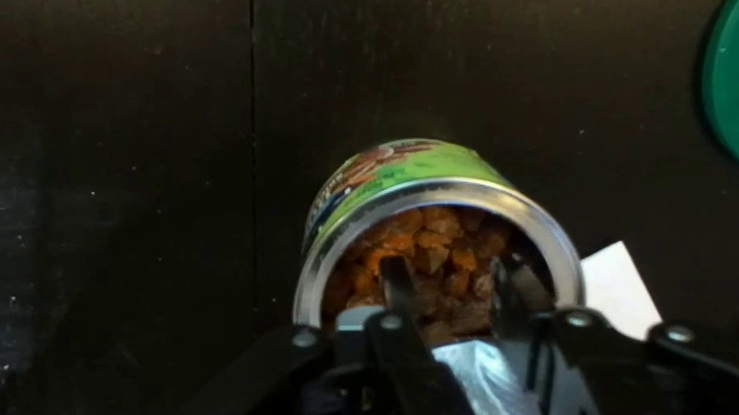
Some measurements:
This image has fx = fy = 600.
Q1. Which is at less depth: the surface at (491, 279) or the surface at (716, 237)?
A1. The surface at (491, 279) is closer.

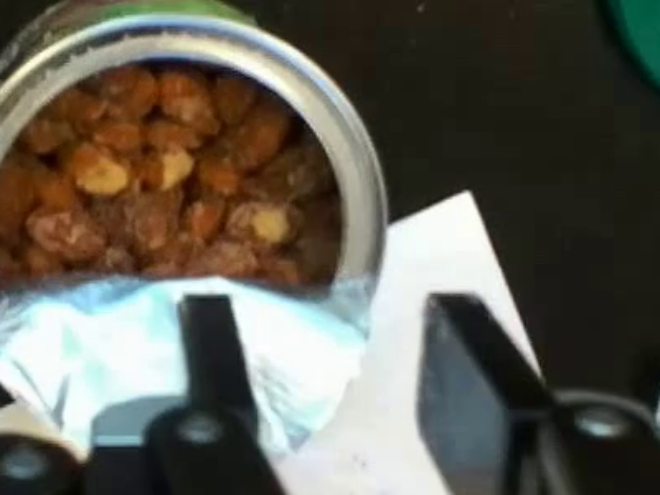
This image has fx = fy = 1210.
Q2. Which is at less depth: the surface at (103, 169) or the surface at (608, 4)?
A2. The surface at (103, 169) is closer.

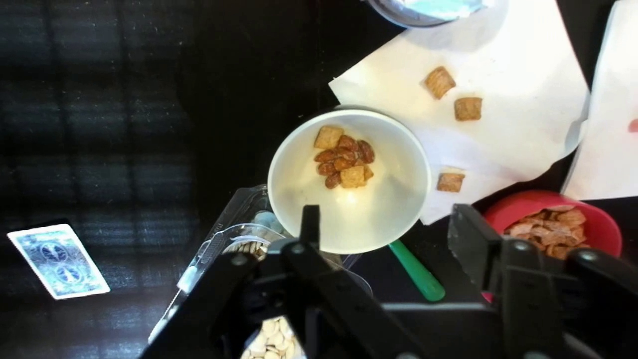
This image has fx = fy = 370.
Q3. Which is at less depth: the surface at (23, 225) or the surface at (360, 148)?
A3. The surface at (360, 148) is closer.

